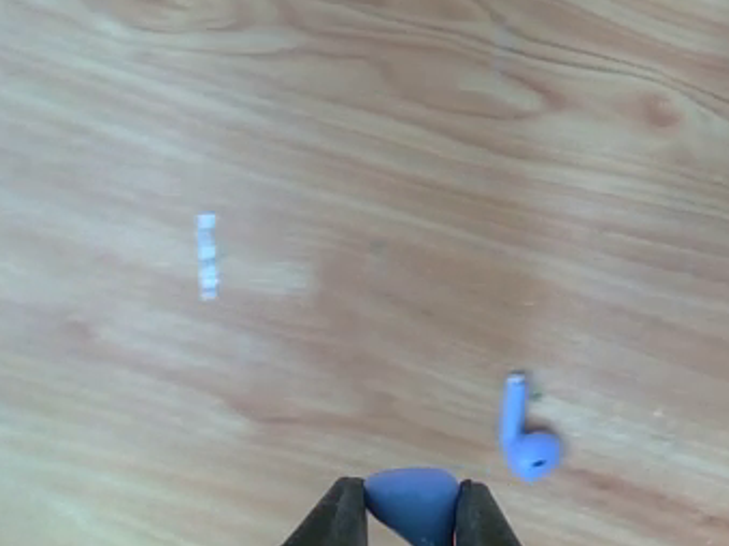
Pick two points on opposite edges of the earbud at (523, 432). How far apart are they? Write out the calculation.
Physical size ≈ 2.7 cm
Edges: (504, 395), (545, 473)
Size in the image = √((545 - 504)² + (473 - 395)²) = 88 px
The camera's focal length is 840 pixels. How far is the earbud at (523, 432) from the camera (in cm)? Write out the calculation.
Depth = focal length · physical size / size in the image = 840 · 2.7 / 88 = 25.8 cm
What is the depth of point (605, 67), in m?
0.225
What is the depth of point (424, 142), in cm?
23.5
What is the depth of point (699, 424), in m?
0.260
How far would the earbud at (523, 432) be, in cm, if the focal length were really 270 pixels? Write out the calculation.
Depth = focal length · physical size / size in the image = 270 · 2.7 / 88 = 8.3 cm
